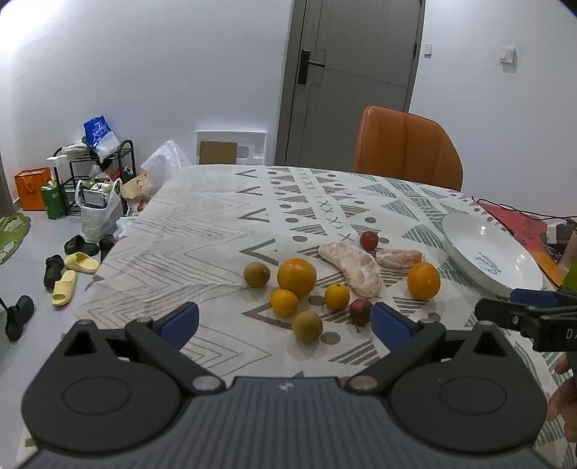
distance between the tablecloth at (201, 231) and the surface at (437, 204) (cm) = 47
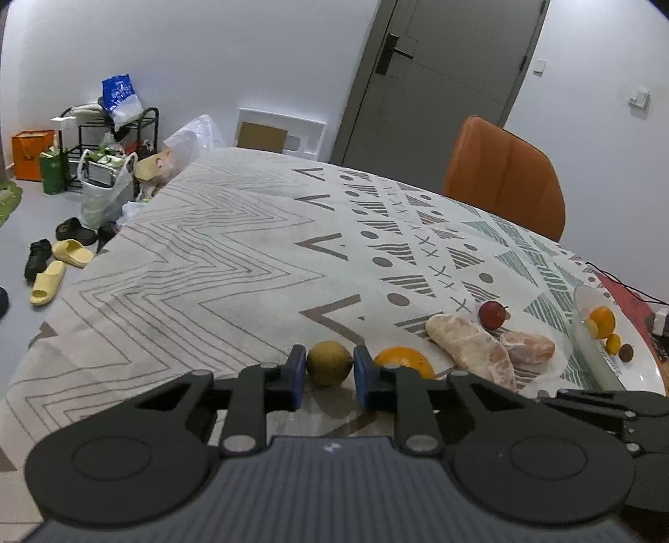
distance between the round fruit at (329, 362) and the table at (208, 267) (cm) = 12
